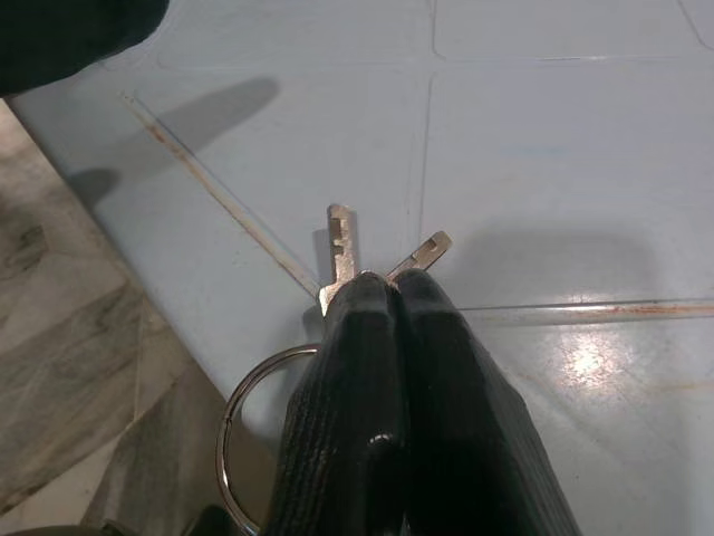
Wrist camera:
How far back from the lens is the keys at (x=339, y=240)?
a) 0.057 m
b) 0.125 m
Answer: b)
Estimate how far from the lens the surface at (x=299, y=243) is.
a) 0.128 m
b) 0.274 m
Answer: a)
Tell me how far into the scene the surface at (x=383, y=260) sits, measured from the camera.
a) 0.192 m
b) 0.125 m
Answer: b)
Compare the depth of the surface at (x=514, y=255) and the surface at (x=630, y=37). Which is farther?
a) the surface at (x=514, y=255)
b) the surface at (x=630, y=37)
Answer: b)
How far is the surface at (x=519, y=154) from me, looking through this camera?
a) 0.092 m
b) 0.224 m
c) 0.143 m
Answer: c)
Give me the depth of the surface at (x=84, y=197).
a) 0.268 m
b) 0.462 m
c) 0.155 m
Answer: c)
How far away does the surface at (x=324, y=344) sit from the point where this was shot?
a) 0.074 m
b) 0.035 m
Answer: a)
